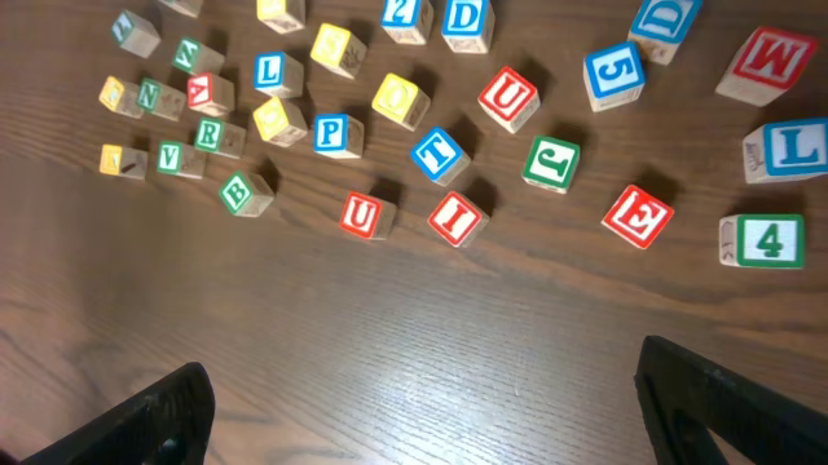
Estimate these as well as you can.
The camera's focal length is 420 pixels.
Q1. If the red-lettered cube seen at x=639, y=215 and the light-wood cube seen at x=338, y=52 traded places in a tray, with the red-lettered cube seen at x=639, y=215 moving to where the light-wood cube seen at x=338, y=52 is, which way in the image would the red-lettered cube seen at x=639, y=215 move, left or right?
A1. left

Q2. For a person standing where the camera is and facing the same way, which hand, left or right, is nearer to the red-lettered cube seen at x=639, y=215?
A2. right

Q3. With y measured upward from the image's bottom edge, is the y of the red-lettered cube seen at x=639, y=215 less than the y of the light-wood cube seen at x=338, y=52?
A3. yes

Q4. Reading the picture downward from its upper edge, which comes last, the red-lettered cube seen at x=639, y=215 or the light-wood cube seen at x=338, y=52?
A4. the red-lettered cube

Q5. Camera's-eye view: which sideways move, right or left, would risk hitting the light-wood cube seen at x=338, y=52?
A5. left

